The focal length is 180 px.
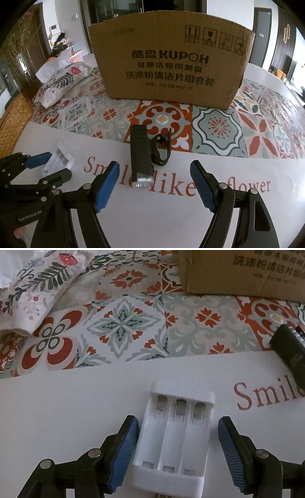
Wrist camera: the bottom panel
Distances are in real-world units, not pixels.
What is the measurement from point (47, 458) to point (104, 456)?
0.08m

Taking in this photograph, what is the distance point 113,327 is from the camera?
17.9 centimetres

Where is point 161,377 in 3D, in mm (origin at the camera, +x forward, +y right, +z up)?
(144, 8, -3)

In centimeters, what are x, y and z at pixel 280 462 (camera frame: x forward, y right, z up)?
(5.7, 5.7, -4.1)

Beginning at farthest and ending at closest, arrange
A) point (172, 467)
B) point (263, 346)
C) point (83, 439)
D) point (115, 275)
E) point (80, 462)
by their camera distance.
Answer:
point (115, 275), point (263, 346), point (83, 439), point (172, 467), point (80, 462)

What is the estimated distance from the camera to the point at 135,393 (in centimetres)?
13.9

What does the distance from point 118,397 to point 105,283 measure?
0.18 metres

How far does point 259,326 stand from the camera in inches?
6.48

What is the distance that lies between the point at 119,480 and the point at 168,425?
0.177 feet

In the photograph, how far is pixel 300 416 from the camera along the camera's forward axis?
11.1cm

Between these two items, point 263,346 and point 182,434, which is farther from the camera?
point 263,346

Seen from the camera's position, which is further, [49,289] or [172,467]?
[49,289]

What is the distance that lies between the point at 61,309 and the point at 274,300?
29.9 cm

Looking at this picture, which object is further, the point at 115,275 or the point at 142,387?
the point at 115,275

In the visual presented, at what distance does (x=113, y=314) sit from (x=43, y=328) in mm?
100

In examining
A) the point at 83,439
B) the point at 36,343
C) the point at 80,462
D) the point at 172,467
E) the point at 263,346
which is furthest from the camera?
the point at 36,343

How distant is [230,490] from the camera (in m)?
0.09

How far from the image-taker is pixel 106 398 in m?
0.14

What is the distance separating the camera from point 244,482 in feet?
0.19

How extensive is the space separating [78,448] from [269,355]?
0.622 ft

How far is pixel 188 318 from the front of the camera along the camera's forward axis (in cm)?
17.6

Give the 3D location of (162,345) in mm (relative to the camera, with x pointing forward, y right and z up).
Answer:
(161, 9, 26)

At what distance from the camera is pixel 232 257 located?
144mm
